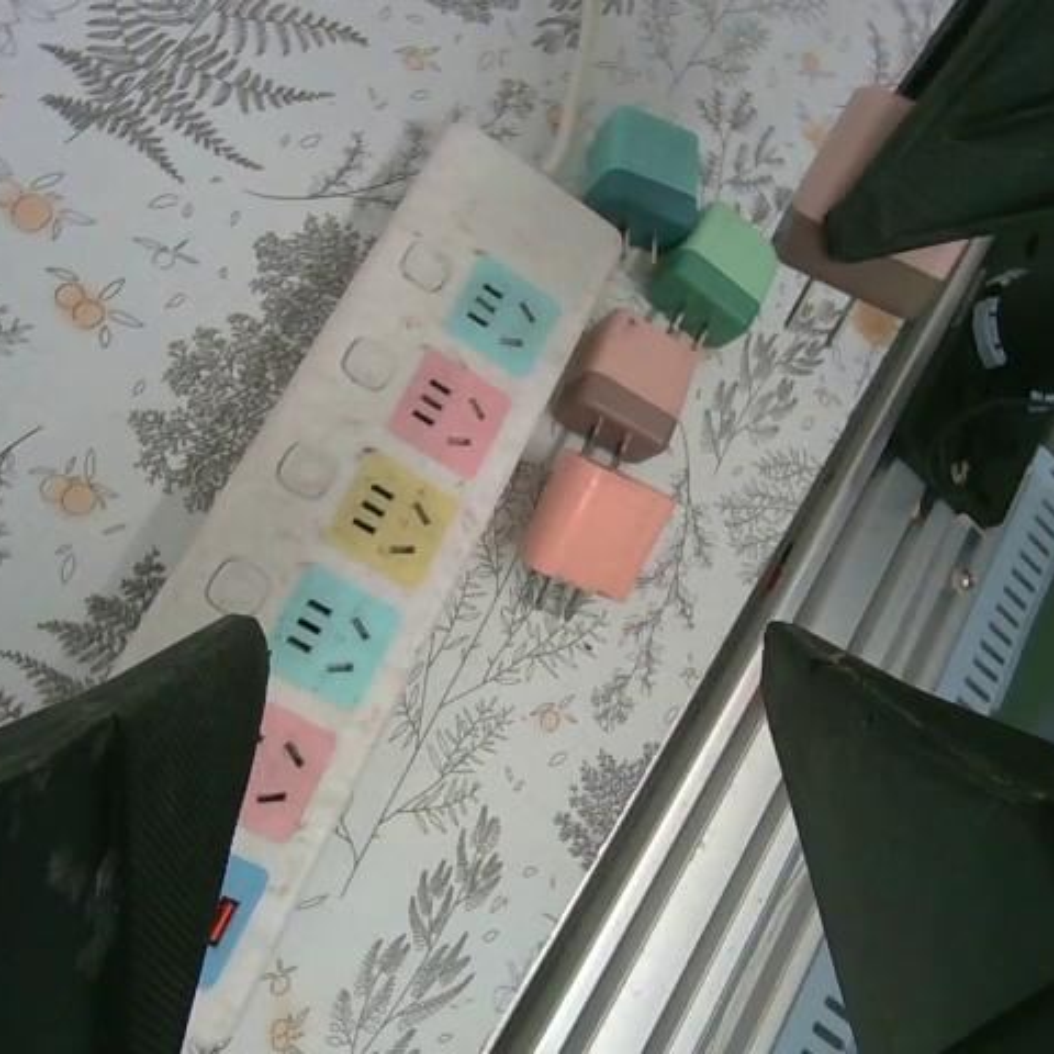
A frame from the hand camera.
<question>To end up at the socket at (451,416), should the green plug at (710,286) be nudged left or right? Return JSON.</question>
<answer>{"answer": "left"}</answer>
<question>camera frame: the location of the socket at (451,416) relative to the power strip at (339,536), as left/right, up/down, forward/back distances? Give it in inches. Use signs: + is left and up and forward. Return JSON.</question>
<answer>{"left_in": -1.3, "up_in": 1.6, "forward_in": 0.8}</answer>
<question>Would the green plug turn out narrow enough for fingers spreading to 4 inches? Return JSON.</question>
<answer>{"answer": true}</answer>
